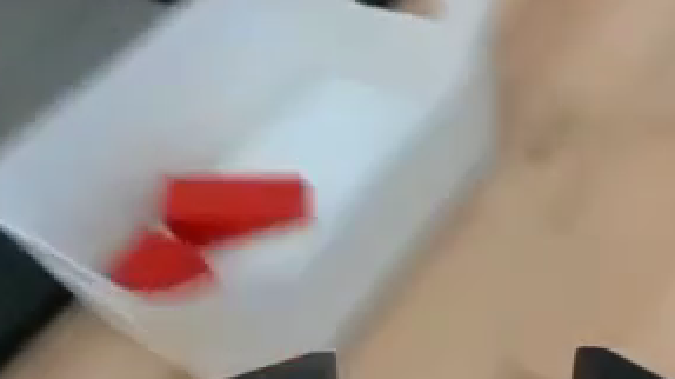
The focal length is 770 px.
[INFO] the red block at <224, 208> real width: 1.2 inches
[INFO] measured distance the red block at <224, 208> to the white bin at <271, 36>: 4.1 inches
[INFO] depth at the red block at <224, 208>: 13.6 inches
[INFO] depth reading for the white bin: 15.4 inches
